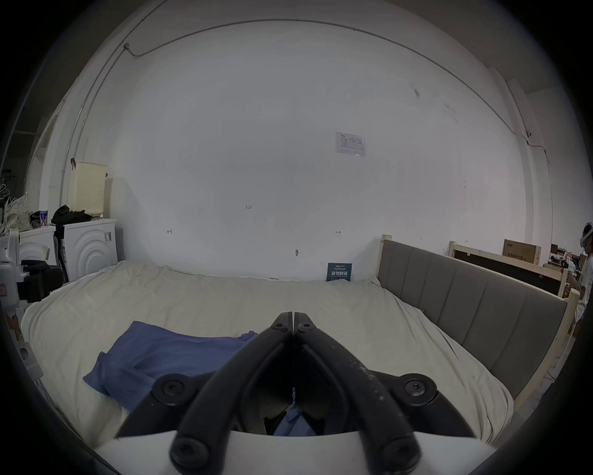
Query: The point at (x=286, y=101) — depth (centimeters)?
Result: 104.9 centimeters
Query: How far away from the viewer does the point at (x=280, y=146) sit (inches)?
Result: 43.3 inches
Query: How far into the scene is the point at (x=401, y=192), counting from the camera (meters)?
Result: 1.178 meters
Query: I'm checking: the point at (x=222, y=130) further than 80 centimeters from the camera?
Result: Yes
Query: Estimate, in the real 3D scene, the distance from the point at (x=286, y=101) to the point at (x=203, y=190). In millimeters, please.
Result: 893 millimeters
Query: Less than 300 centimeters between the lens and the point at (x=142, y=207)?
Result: Yes
